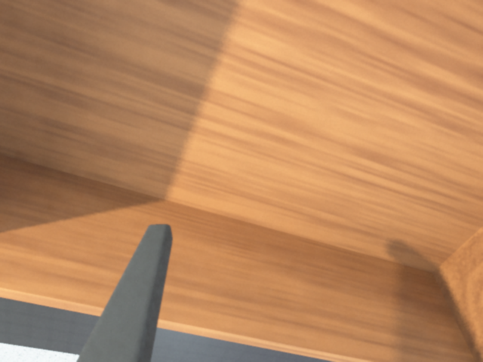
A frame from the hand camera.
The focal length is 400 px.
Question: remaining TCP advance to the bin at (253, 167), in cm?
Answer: 8.2

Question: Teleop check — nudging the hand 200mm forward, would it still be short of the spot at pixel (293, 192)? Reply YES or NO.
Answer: NO.

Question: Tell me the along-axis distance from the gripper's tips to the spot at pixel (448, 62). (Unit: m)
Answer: 0.084

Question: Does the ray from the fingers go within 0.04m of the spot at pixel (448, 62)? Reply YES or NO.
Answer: NO.

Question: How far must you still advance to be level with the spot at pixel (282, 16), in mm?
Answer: 82

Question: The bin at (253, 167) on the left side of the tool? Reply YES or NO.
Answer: YES.

